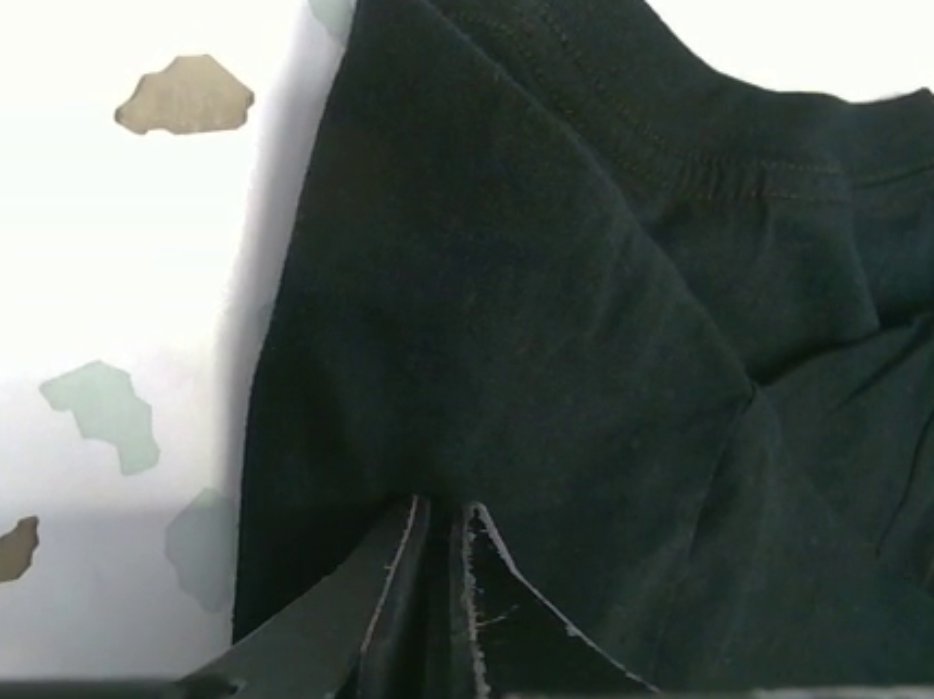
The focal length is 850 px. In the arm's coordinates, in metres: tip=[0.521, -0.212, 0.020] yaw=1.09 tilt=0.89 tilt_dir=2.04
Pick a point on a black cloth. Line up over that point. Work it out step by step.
Black cloth: pixel (696, 320)
Where the gripper would land: (420, 507)
Error right in the image ~ 0.063 m
Error up in the image ~ 0.031 m
Image right, in the arm's axes = (cos(yaw), sin(yaw)) = (cos(1.09), sin(1.09)) = (0.462, 0.887)
Image up, in the arm's axes = (-sin(yaw), cos(yaw)) = (-0.887, 0.462)
Move = error right * image right + error up * image up = 0.063 * (0.462, 0.887) + 0.031 * (-0.887, 0.462) = (0.002, 0.070) m
Target = tip + move = (0.521, -0.212) + (0.002, 0.070) = (0.523, -0.142) m
Distance to move = sqrt(0.002**2 + 0.070**2) = 0.070 m
Lined up before the move (within 0.02 m)? 0.070 >= 0.02, so no
